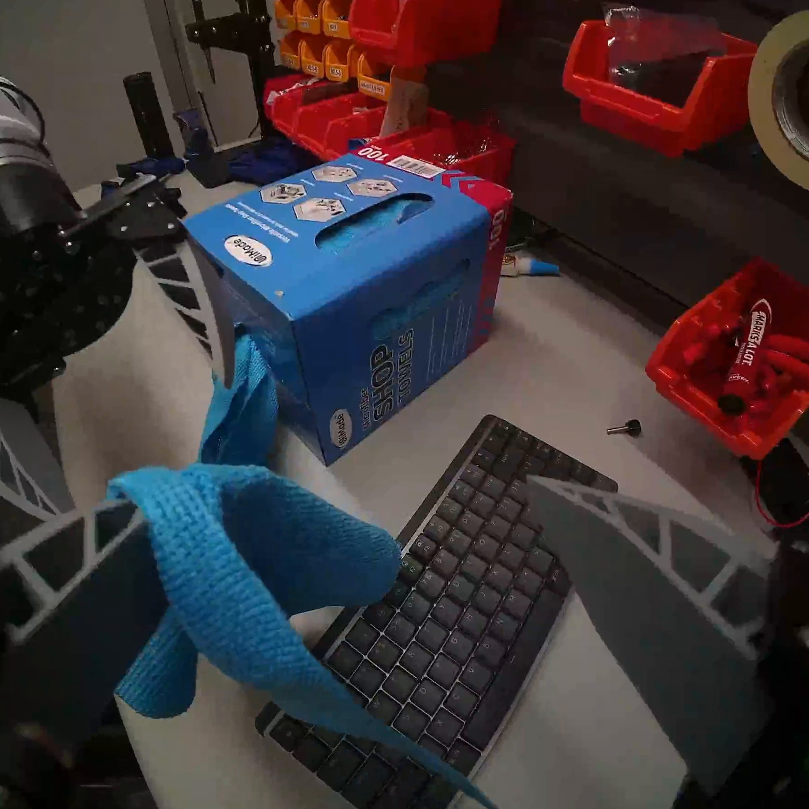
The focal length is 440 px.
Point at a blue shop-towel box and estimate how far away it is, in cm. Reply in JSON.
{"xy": [367, 270], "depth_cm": 31.1}
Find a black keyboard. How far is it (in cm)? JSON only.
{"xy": [461, 578], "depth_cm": 31.1}
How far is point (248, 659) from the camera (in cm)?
8.1
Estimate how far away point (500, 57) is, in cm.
51.5
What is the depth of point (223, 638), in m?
0.08
